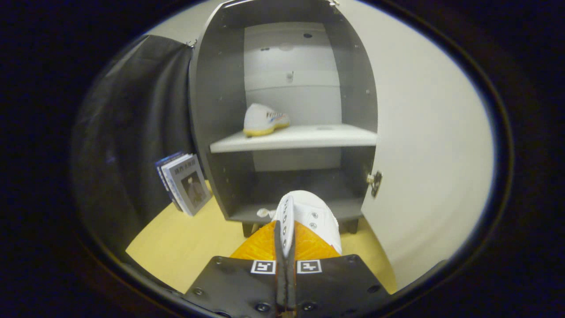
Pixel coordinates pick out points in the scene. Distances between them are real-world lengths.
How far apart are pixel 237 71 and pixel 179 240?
688 millimetres

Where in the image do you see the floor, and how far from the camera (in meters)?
[185, 243], 0.334 meters

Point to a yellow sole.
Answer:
[257,133]

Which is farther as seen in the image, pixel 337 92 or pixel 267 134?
pixel 337 92

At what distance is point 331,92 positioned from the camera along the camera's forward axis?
0.420 metres

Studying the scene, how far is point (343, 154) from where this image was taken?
1.700ft

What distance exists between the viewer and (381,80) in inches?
7.13

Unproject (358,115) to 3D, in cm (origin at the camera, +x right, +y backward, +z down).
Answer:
(18.7, -32.8, -14.7)

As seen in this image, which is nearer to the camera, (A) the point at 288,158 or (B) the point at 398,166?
(B) the point at 398,166

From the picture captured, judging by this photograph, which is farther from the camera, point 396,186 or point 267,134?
point 267,134

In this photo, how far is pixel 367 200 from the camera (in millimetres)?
290

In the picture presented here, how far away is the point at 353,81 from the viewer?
11.98 inches

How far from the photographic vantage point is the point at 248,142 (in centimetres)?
25.7

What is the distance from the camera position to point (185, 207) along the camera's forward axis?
0.458 metres

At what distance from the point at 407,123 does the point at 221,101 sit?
382 mm

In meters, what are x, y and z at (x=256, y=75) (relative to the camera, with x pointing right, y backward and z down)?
(-0.106, -0.399, -0.350)

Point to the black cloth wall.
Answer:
[132,128]

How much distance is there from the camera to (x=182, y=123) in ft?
2.188

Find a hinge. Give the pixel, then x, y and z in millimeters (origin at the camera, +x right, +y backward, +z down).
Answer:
(375, 182), at (186, -264, 42)

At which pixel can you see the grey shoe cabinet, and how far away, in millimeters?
(220,106), 292 millimeters

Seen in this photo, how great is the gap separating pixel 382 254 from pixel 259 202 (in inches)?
15.90

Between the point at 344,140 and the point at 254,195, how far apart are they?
0.981 ft
